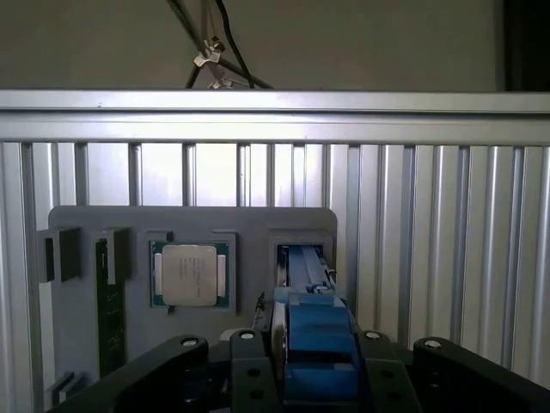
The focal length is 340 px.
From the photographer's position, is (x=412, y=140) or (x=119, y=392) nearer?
(x=119, y=392)

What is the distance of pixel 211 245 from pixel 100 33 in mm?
1072

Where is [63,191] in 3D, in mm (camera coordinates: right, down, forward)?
(-156, -12, 244)

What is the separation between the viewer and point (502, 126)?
24.2 cm

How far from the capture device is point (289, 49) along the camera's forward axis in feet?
3.261

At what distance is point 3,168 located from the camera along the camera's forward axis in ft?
0.798

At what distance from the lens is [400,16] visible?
992mm

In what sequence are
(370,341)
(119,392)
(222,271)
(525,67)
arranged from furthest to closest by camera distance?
(525,67)
(222,271)
(370,341)
(119,392)

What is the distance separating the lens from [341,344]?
9.8 centimetres

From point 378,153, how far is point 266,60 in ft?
2.814

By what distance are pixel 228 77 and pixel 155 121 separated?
0.710 m

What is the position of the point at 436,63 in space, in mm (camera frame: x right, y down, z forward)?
(477, -434, 999)

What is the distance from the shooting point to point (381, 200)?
245 millimetres

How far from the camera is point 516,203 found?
24.6 cm

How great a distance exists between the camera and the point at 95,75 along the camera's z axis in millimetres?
1012

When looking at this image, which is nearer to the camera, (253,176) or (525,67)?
(253,176)

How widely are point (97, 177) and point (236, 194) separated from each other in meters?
0.102

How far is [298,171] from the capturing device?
9.58 inches

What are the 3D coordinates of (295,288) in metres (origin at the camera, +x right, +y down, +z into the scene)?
(0.008, 0.033, 0.138)

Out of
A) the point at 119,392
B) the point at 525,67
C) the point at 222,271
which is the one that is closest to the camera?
the point at 119,392

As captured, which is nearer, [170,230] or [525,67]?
[170,230]

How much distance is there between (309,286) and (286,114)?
0.141 meters

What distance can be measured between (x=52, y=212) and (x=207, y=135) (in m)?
0.123
